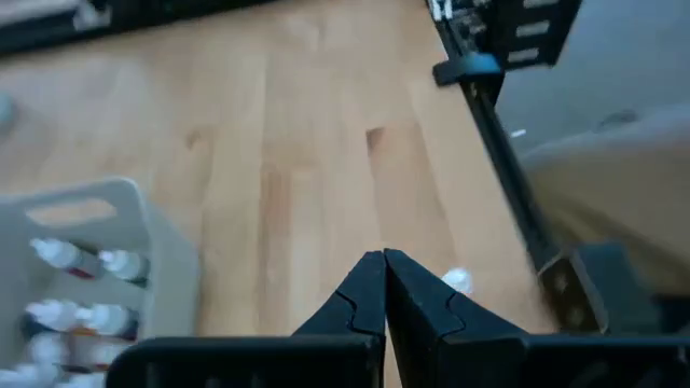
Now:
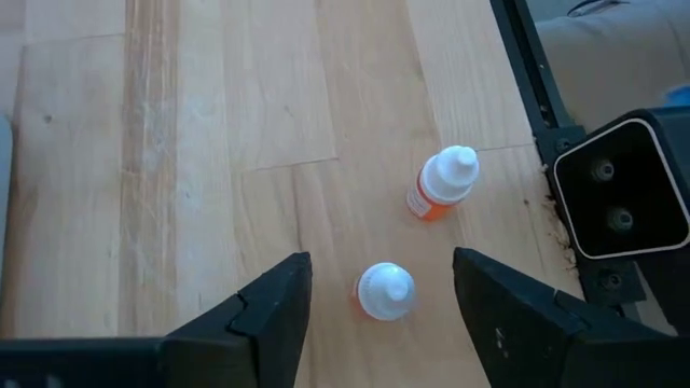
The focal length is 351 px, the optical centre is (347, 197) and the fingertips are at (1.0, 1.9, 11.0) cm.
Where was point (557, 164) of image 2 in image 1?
[541, 275]
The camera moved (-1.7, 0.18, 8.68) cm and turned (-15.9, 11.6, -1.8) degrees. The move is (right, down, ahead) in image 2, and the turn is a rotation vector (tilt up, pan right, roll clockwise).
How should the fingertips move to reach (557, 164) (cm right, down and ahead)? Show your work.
In image 1: (541, 275)
Lens distortion: small
With the camera's turn undone = (541, 275) rotated by (15.9, -11.6, 1.8) degrees = (452, 178)
Disparity in x = 452 - 557 = -105 px
Pixels from centre = 452 - 347 = 105 px
Depth = (focal length · move right - pixels from centre · move ahead) / disparity = (351 · (-1.7) - 105 · 8.68) / (-105) = (-596.7 - 911.4) / (-105) = -1508.1 / (-105) = 14.4 cm
Right of the camera = (x - centre x) · depth / focal length = (557 - 347) · 14.4 / 351 = 8.6 cm
Down from the camera = (y - centre y) · depth / focal length = (164 - 197) · 14.4 / 351 = -1.4 cm
Offset = (right, down, depth) - fingertips = (8.6, -1.4, 14.4) - (1.0, 1.9, 11.0) = (7.6, -3.3, 3.4) cm
If I closed now, would that point be between the fingertips? no
